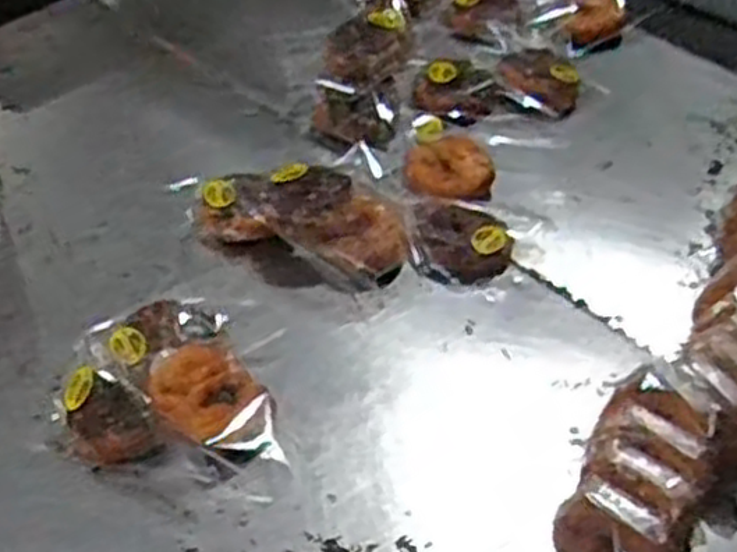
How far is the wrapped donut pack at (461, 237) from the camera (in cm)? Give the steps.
Edge pixels: (410, 241), (514, 241)
Actual size ≈ 10.6 cm
Apparent size = 514 - 410 = 104 px
Focal length ≈ 950 px
Depth = focal length * actual size / apparent size = 950 * 10.6 / 104 = 96.8 cm
